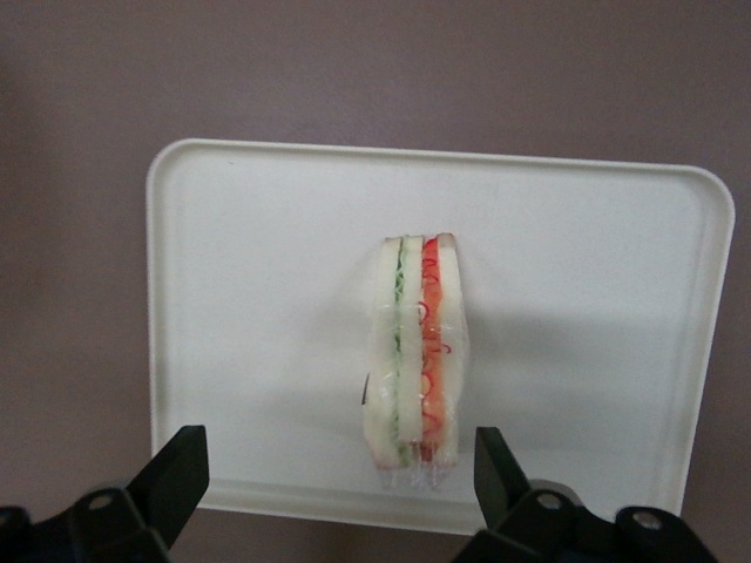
**Question:** If a robot planned a grasp for the sandwich assuming it was the size of the tray at x=235, y=293, would it underestimate or overestimate the object's width?
**Answer:** Overestimate

**Question:** When carrying the tray at x=235, y=293 past obstacles, does the arm need less clearance than with the sandwich?
**Answer:** No

**Question:** Would tapping the tray at x=235, y=293 from the right move it closer to the middle of the image?
**Answer:** No

